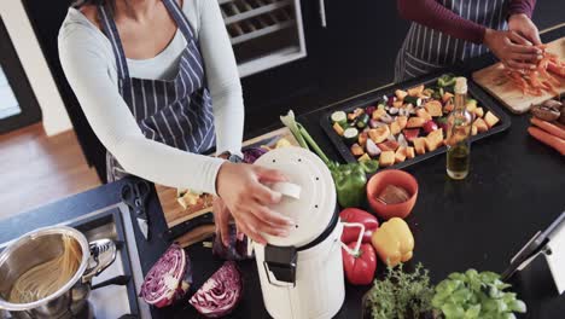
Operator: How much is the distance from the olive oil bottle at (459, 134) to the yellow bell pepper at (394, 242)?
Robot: 31 centimeters
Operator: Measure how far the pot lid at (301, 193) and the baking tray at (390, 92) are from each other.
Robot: 71 centimeters
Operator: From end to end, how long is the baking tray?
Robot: 43 centimeters
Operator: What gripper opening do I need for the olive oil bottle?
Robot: 5 centimeters
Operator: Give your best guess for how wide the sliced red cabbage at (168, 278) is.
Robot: 8 centimeters
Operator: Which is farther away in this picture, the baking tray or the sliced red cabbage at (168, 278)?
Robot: The baking tray
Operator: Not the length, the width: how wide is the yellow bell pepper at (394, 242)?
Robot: 8 centimeters
